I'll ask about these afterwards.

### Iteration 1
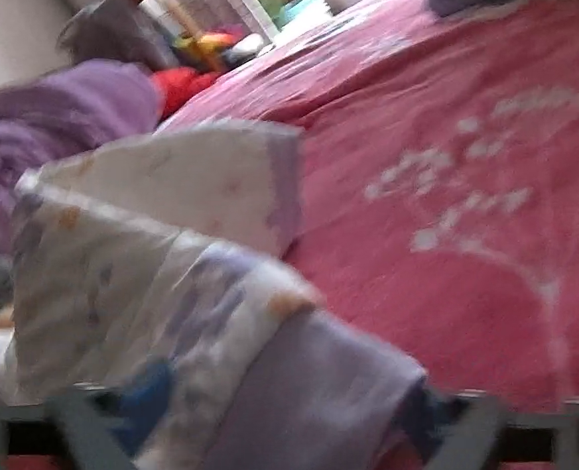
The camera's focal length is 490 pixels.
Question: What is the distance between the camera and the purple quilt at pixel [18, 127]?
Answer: 82.9 centimeters


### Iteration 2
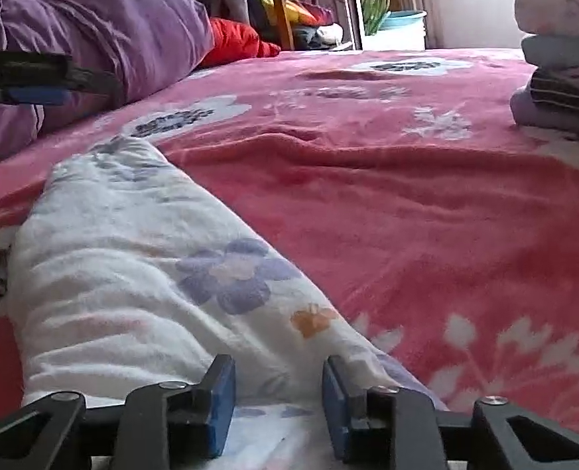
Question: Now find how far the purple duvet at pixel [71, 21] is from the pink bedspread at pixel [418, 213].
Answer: 75.9 centimeters

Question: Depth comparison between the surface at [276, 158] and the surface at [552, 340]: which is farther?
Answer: the surface at [276, 158]

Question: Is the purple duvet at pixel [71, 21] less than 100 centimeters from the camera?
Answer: yes

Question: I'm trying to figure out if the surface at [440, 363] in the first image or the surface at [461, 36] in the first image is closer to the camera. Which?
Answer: the surface at [440, 363] in the first image

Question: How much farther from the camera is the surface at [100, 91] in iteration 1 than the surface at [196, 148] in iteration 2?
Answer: 50.1 centimeters

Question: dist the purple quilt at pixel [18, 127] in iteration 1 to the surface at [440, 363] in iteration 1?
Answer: 91.3 centimeters

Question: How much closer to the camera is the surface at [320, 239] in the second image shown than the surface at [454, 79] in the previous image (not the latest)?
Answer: 6.2 centimeters

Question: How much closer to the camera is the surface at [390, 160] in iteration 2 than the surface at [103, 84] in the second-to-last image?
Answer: 60.3 centimeters

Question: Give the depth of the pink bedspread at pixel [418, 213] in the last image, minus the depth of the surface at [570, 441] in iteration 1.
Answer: 22.0 centimeters

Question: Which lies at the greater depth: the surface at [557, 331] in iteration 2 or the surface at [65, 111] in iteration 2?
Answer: the surface at [65, 111] in iteration 2

